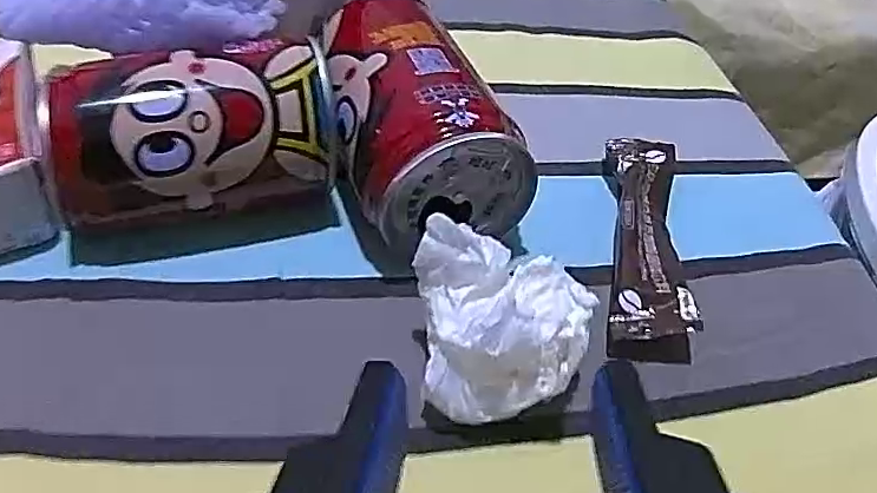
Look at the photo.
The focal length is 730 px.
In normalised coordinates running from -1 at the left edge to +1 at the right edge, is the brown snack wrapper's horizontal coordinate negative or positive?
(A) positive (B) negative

(A) positive

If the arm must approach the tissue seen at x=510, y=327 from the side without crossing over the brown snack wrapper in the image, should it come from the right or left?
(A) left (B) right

(A) left

